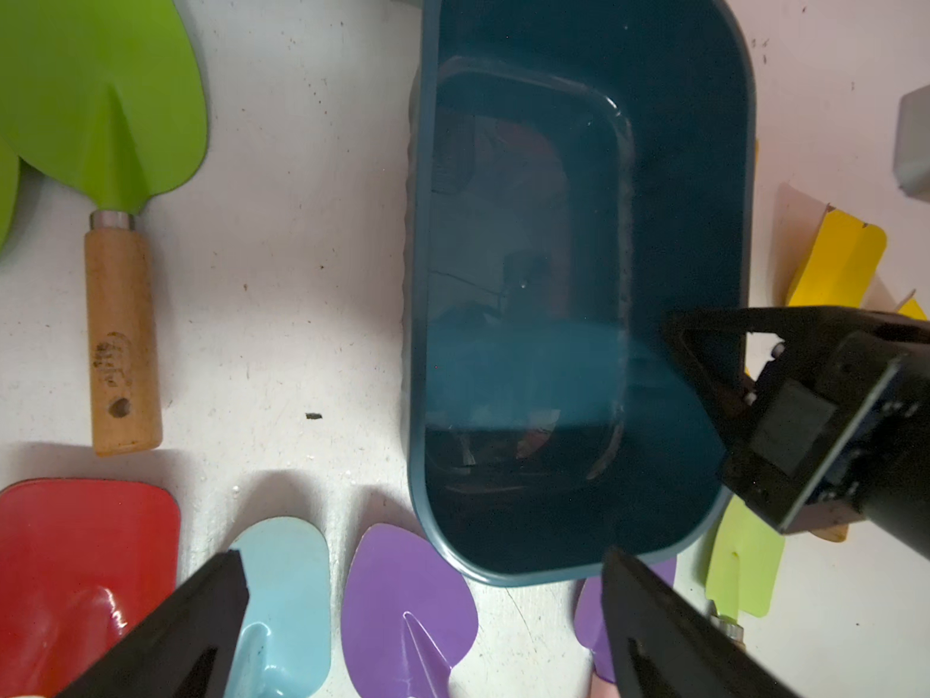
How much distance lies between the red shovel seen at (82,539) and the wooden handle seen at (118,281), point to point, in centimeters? 9.8 centimeters
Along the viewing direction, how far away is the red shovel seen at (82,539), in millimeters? 159 millimeters
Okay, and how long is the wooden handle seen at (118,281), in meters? 0.079 meters
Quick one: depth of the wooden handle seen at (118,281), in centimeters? 15.0 centimeters
